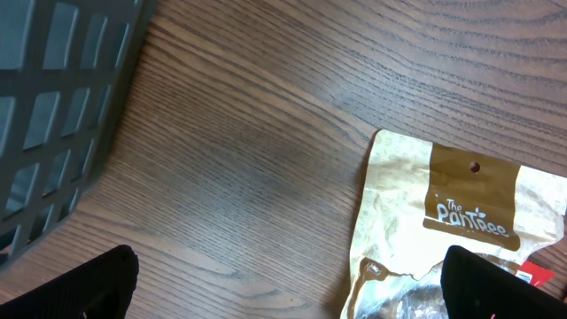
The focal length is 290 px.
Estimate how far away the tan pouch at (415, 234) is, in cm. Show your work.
True size ≈ 11.8 cm
Opposite edges: (356, 222), (526, 257)
Size in pixels = sqrt((526 - 356)^2 + (257 - 222)^2) = 174 px
Depth = focal length * true size / size in pixels = 290 * 11.8 / 174 = 19.7 cm
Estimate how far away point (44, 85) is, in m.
0.117
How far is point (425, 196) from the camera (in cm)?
20.3
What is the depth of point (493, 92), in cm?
20.3
